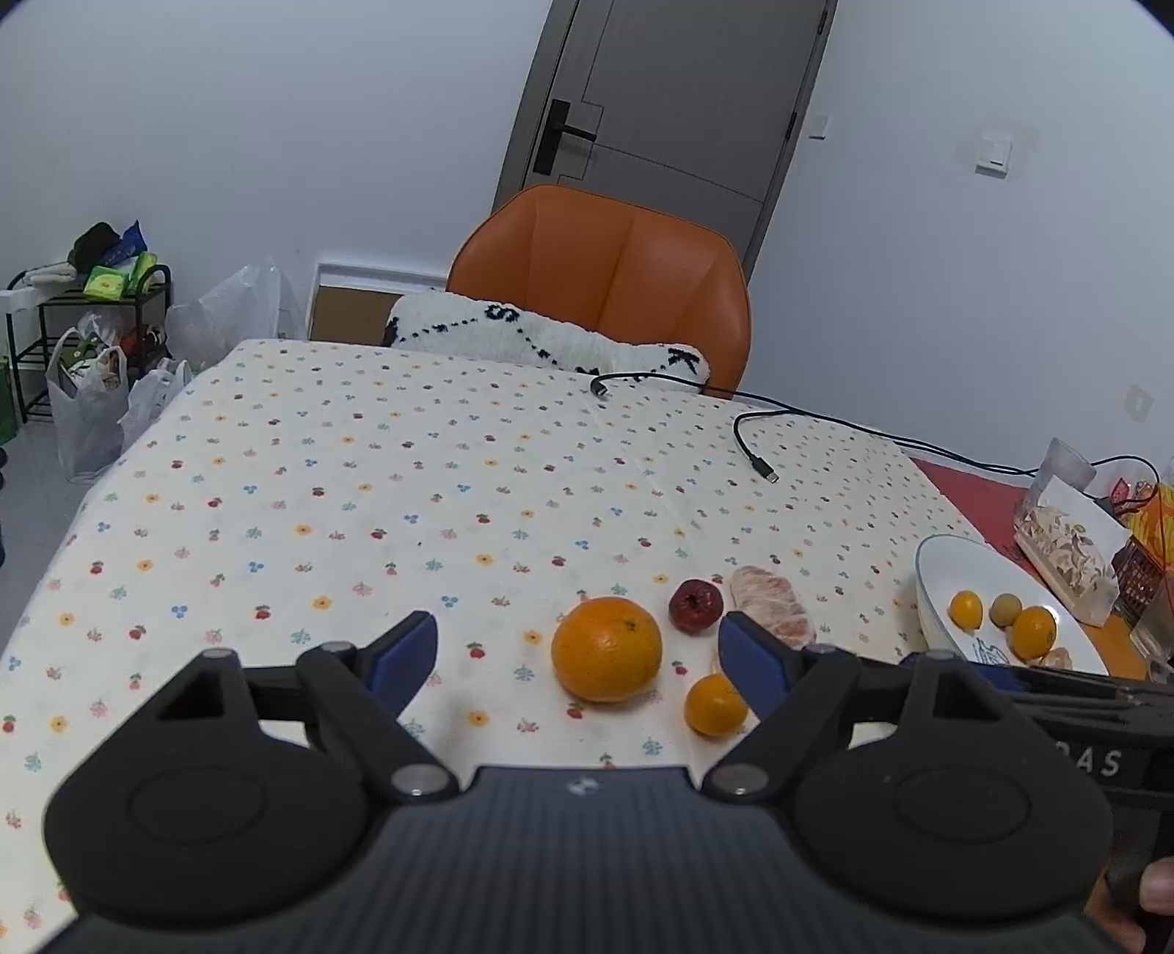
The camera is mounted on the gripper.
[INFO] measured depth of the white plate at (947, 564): 326 millimeters
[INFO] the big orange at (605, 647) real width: 41 millimeters
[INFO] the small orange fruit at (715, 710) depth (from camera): 192 millimeters
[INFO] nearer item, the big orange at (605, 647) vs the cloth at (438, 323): the big orange
